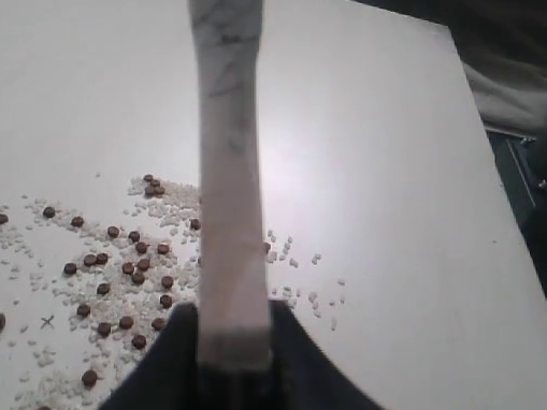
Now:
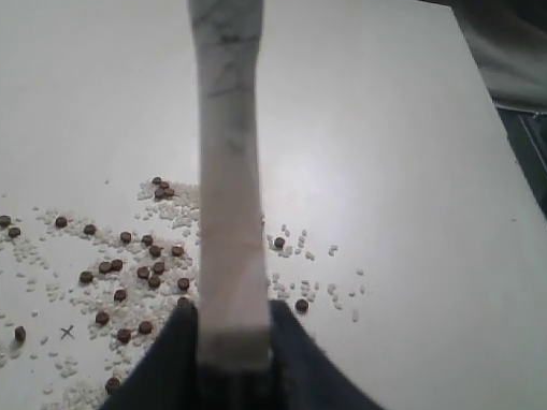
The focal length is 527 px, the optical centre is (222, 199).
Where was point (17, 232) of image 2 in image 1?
[4, 219]
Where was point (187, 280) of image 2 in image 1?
[171, 279]
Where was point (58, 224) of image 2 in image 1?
[46, 214]
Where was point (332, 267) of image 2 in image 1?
[314, 275]
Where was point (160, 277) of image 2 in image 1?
[144, 274]
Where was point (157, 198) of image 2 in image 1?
[147, 195]
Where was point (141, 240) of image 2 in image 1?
[128, 236]
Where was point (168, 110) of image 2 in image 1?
[163, 108]
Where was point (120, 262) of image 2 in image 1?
[106, 256]
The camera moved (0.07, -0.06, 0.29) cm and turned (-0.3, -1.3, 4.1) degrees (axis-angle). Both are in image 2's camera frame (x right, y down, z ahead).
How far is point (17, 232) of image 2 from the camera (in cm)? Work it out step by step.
Same point in image 1: (4, 219)
Lens distortion: small
Corrected for the turn = (4, 219) rotated by (0.3, 1.3, -4.1) degrees = (20, 231)
Parallax in x = 20 - 17 = 3 px, too small to triangulate
Depth by eye ~ 34.0 cm
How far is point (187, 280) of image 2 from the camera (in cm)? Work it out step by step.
Same point in image 1: (171, 279)
Lens distortion: small
Corrected for the turn = (171, 279) rotated by (0.3, 1.3, -4.1) degrees = (189, 279)
Parallax in x = 189 - 187 = 2 px, too small to triangulate
Depth by eye ~ 32.8 cm
